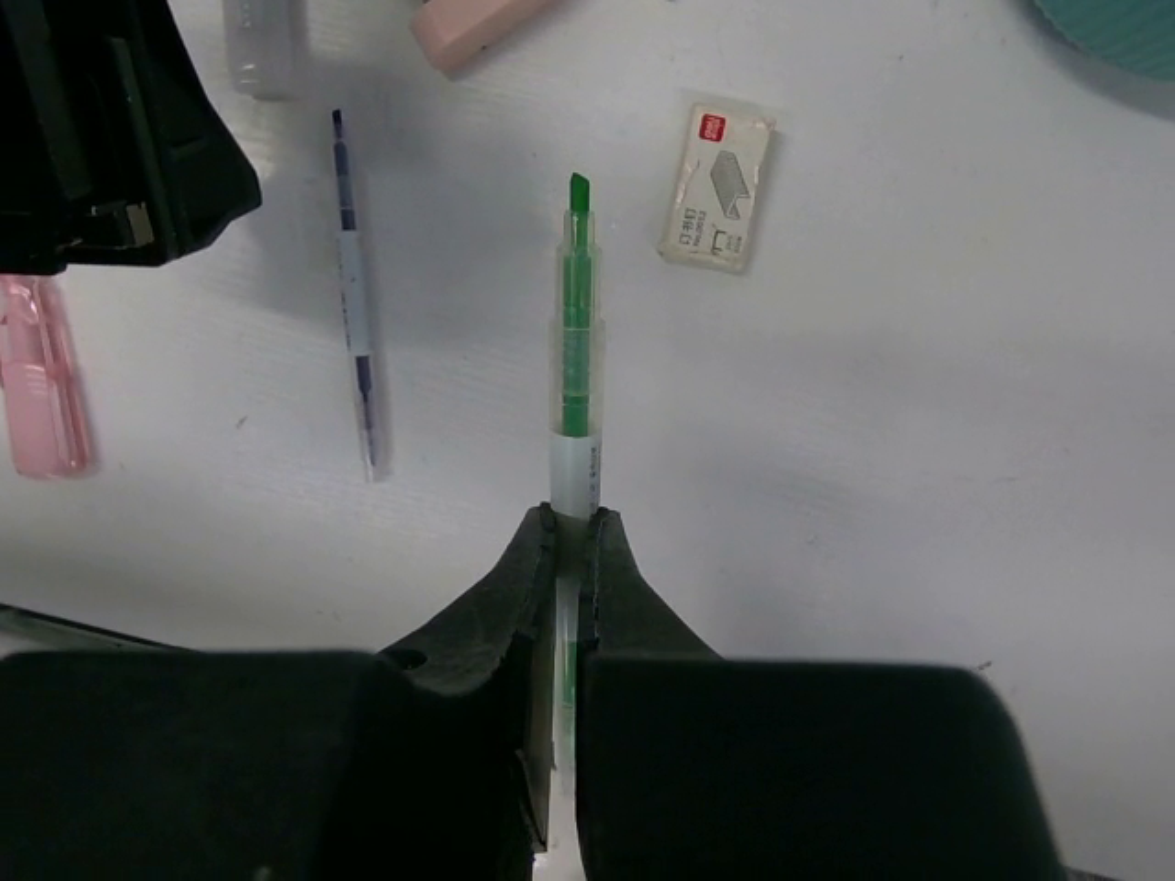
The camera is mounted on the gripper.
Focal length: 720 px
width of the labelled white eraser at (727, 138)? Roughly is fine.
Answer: Around 3 cm, I'd say.
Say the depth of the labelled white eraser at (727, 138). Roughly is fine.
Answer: The camera is 26 cm from the labelled white eraser at (727, 138).
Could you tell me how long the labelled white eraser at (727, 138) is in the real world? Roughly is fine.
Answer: I'd put the labelled white eraser at (727, 138) at 6 cm.
